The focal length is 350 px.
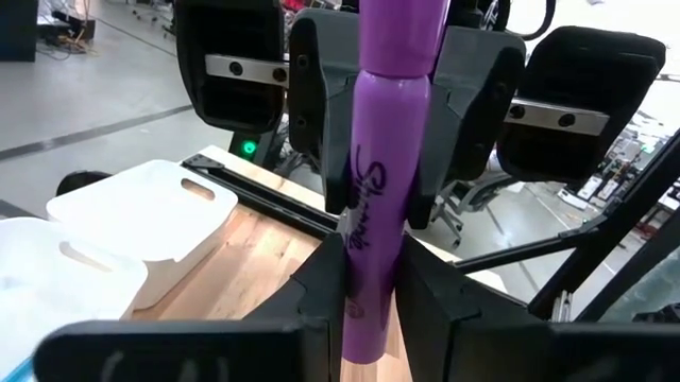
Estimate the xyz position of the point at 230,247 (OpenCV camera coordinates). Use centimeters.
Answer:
(-17.3, 8.2, 53.1)

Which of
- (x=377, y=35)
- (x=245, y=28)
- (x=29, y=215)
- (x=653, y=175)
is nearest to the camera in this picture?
(x=377, y=35)

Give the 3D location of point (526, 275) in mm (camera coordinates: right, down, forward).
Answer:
(1318, 579, 2446)

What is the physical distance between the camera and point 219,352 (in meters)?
0.035

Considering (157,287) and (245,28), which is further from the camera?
(157,287)

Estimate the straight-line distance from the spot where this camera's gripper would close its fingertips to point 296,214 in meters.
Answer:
0.566

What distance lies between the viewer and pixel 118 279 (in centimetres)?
33.9

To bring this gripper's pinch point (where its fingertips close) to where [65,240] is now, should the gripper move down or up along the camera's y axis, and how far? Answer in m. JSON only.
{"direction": "down", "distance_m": 0.026}

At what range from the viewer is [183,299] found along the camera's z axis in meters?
0.416

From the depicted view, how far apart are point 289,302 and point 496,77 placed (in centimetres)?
10.7

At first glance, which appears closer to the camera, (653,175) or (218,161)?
(653,175)

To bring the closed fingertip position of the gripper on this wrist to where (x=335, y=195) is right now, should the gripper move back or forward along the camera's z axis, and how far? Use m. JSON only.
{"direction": "back", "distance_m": 0.025}

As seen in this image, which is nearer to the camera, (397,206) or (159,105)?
(397,206)

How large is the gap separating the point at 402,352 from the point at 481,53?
1.518 ft

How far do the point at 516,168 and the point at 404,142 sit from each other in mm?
112

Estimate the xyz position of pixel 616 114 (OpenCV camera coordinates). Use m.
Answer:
(0.109, -0.032, 0.135)

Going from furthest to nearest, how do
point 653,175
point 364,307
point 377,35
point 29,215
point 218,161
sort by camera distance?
point 29,215 > point 218,161 > point 653,175 > point 364,307 > point 377,35

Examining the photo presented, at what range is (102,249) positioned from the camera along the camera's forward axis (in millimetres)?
335

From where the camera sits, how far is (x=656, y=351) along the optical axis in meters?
0.036

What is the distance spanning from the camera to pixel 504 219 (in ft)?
10.535

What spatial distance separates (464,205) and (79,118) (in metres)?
2.884

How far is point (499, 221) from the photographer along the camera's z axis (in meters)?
3.140

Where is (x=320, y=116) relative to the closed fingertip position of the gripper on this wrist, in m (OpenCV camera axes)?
(-0.019, -0.051, 0.032)

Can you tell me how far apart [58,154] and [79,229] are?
2.088 meters

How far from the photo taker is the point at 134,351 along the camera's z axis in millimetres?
35

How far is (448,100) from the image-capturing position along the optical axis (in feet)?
0.360

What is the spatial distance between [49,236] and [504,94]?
1.340 feet
